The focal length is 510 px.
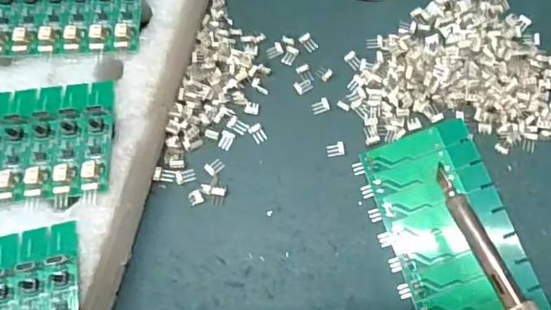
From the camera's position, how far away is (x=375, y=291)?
10.82 inches

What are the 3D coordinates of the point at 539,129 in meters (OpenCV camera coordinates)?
(0.153, -0.014, 0.277)

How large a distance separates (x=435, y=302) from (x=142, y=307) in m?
0.156

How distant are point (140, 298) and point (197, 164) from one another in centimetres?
7.7

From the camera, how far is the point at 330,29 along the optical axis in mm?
322

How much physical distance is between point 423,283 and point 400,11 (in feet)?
0.550

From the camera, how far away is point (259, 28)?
0.328 meters

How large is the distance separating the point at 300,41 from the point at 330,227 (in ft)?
0.386

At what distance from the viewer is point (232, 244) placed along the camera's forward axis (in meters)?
0.295

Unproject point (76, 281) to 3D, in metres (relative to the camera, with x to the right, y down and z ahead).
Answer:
(-0.092, 0.058, 0.267)

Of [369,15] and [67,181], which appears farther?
[369,15]

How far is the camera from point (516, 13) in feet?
0.985

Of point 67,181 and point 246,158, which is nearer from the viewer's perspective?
point 67,181

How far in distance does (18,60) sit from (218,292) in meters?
0.170

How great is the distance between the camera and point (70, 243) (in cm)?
27.3

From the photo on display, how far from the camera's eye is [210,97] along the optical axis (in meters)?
0.316

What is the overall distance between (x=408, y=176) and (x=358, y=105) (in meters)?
0.052

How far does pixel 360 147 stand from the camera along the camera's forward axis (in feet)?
0.971

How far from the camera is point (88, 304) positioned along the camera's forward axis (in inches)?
10.69

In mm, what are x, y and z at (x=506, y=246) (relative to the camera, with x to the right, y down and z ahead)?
(121, 48, 257)
